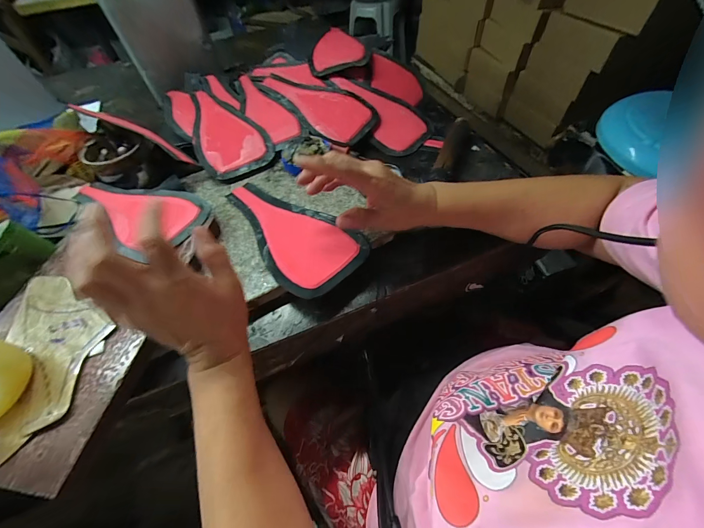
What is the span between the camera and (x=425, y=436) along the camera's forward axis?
0.31 m

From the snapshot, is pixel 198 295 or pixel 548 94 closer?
pixel 198 295

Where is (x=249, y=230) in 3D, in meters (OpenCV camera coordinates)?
(-0.133, -0.044, 0.384)

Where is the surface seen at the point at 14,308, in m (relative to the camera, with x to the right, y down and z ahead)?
(-0.360, 0.048, 0.316)

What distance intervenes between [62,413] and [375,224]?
31.5 cm

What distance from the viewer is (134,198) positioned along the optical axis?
0.40 m

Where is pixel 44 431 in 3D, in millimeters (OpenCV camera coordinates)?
(-248, 135, 238)

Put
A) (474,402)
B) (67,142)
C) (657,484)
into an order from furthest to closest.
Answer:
1. (67,142)
2. (474,402)
3. (657,484)

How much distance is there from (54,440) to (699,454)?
16.00 inches

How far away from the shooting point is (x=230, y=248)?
1.220 feet

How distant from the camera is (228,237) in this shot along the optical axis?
1.250ft

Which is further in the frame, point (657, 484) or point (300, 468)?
point (300, 468)

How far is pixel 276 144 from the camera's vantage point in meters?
0.47

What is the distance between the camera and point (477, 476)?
0.22 meters

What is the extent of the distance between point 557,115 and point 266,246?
46.84 inches

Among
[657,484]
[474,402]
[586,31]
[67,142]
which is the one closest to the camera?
[657,484]

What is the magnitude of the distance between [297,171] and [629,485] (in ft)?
1.46

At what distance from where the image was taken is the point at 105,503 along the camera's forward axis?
30.51 inches

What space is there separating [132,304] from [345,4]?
8.255ft

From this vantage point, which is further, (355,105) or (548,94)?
(548,94)

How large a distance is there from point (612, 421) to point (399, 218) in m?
0.22

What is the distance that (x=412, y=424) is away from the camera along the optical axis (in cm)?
33.6

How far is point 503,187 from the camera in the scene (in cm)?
33.9
